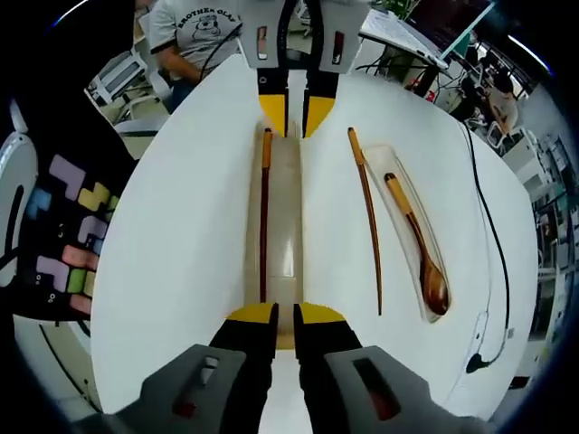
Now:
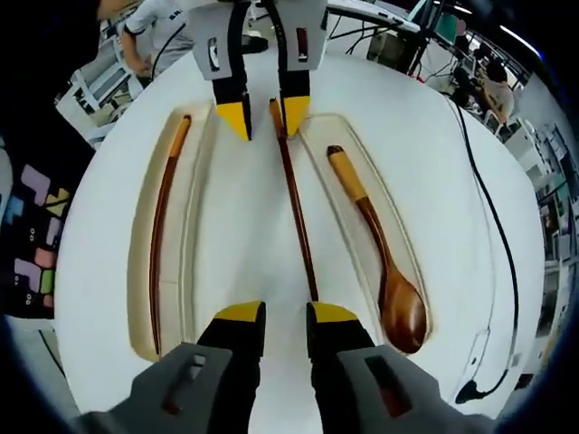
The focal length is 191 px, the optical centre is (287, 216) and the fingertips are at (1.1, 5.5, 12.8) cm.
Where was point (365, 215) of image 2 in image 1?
[412, 224]
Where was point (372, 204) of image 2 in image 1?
[415, 217]
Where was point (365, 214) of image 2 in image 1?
[412, 224]
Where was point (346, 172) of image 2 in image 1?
[398, 193]
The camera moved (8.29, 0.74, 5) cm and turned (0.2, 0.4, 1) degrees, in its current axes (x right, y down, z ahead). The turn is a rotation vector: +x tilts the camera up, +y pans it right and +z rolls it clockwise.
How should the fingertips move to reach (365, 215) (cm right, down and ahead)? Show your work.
In image 1: (412, 224)
Lens distortion: too large to triangulate
Estimated depth: about 13.5 cm
Right of the camera: about 5.9 cm
Down from the camera: about -0.1 cm
Offset = (right, down, depth) - fingertips = (5.9, -0.1, 13.5) - (1.1, 5.5, 12.8) = (4.8, -5.6, 0.7) cm
Is that point where the fingertips would close? no
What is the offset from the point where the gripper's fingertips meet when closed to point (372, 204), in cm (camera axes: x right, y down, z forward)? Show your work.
In image 1: (415, 217)
Lens distortion: too large to triangulate
Estimated depth: about 13.6 cm
Right of the camera: about 6.5 cm
Down from the camera: about -0.9 cm
Offset = (right, down, depth) - fingertips = (6.5, -0.9, 13.6) - (1.1, 5.5, 12.8) = (5.4, -6.4, 0.8) cm
Is that point where the fingertips would close? no
